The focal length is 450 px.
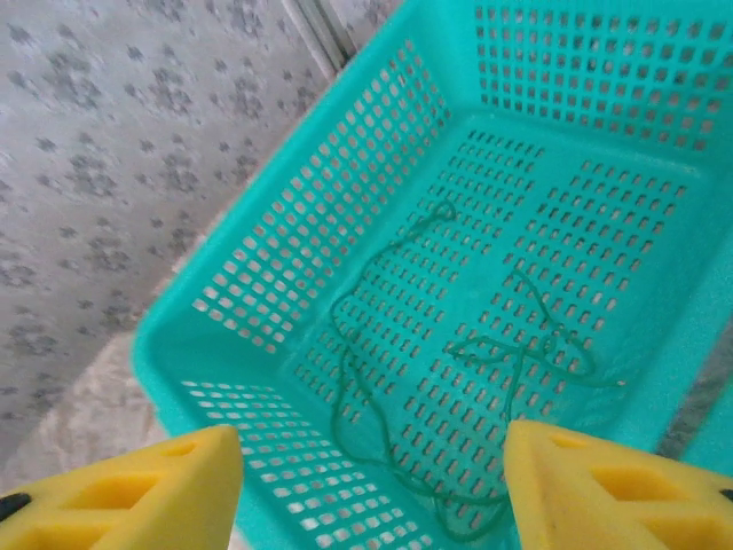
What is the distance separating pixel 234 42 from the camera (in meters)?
0.474

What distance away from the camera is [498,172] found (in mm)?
352

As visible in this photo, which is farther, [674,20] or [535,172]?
[535,172]

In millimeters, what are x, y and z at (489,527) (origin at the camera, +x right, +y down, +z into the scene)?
(67, 139, 245)

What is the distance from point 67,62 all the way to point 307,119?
0.242 metres

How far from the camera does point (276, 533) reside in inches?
7.40

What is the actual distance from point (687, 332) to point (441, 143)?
26.7cm

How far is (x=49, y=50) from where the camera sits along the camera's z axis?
0.371m

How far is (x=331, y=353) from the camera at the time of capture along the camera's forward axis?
1.107 feet

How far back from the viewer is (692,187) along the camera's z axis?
28.4cm

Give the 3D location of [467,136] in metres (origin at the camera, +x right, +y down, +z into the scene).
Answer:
(0.085, -0.119, 0.382)

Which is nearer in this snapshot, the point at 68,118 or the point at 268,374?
the point at 268,374

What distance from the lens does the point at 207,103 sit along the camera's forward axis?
0.482m

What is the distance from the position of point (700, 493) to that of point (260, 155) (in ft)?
1.821

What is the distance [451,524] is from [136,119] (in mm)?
447

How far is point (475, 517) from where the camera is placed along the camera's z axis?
25.1 cm

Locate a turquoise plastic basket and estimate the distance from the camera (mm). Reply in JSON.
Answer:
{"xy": [344, 149], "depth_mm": 330}

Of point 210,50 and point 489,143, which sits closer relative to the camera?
point 489,143
